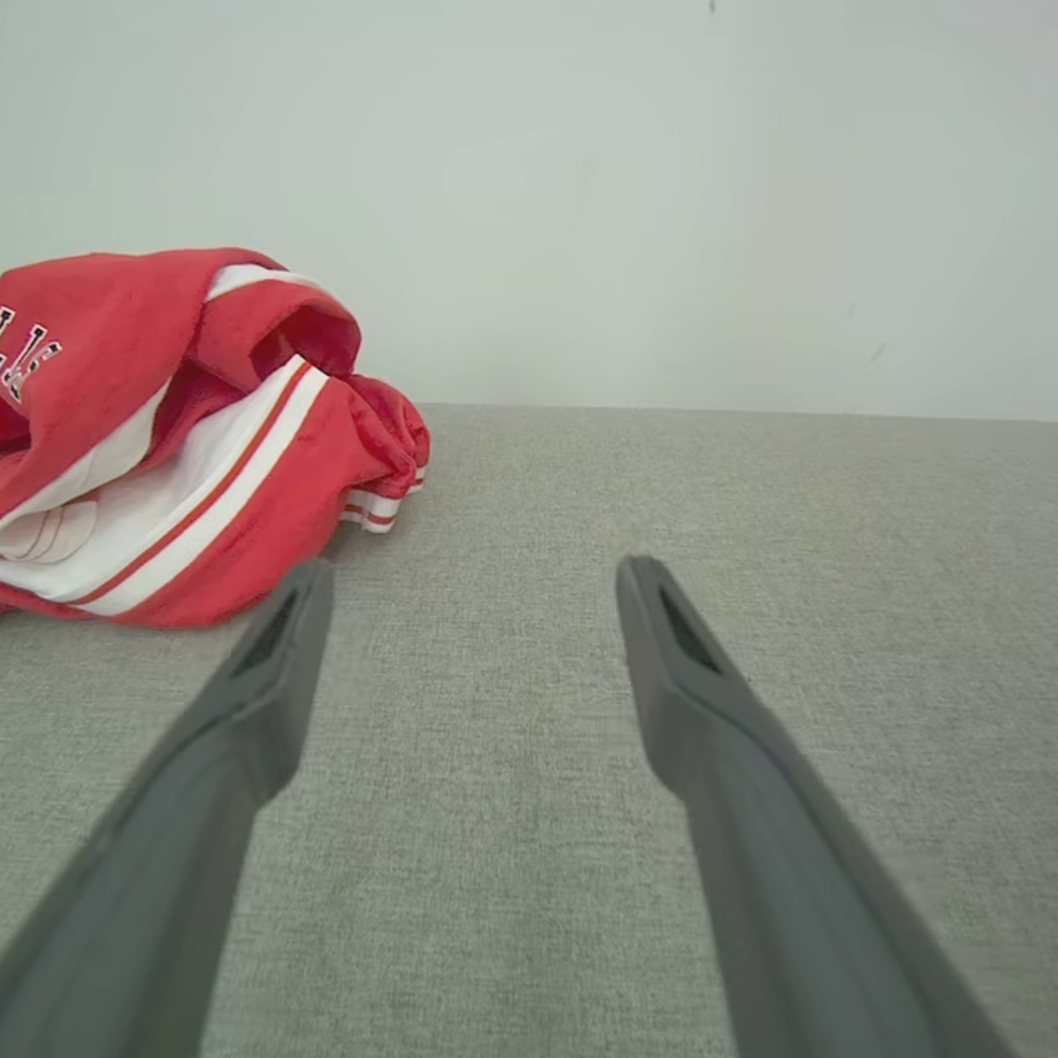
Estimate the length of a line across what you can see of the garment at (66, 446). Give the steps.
True size ≈ 13.5 cm
Opposite edges: (14, 269), (118, 620)
Size in pixels = √((118 − 14)² + (620 − 269)²) = 366 px
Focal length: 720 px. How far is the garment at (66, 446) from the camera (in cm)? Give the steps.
Depth = focal length × true size ÷ size in pixels = 720 × 13.5 ÷ 366 = 26.6 cm
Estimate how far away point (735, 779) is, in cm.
7.3
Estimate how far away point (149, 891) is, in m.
0.063
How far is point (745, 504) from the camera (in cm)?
32.7
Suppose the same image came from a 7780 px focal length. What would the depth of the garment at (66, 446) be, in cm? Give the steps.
Depth = focal length × true size ÷ size in pixels = 7780 × 13.5 ÷ 366 = 287.0 cm
